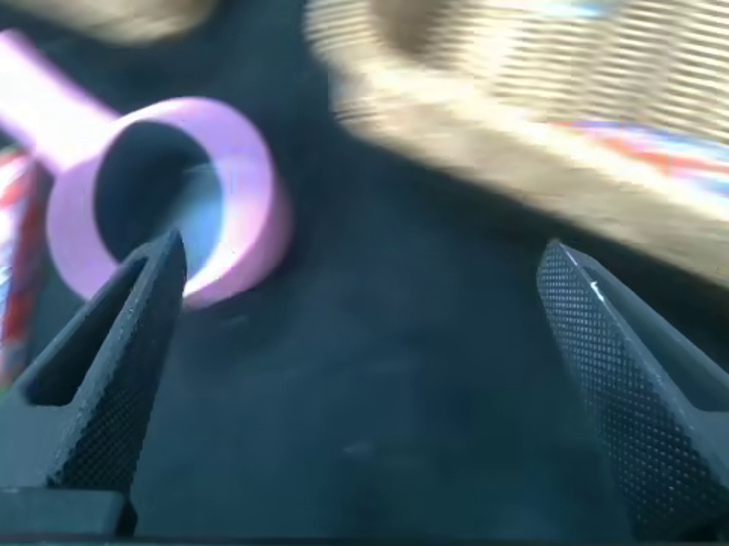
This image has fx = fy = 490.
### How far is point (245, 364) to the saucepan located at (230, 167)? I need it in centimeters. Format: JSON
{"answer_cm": 10.0}

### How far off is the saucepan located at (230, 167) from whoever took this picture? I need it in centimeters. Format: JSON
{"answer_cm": 20.9}

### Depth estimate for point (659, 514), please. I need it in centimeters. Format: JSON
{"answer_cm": 8.4}

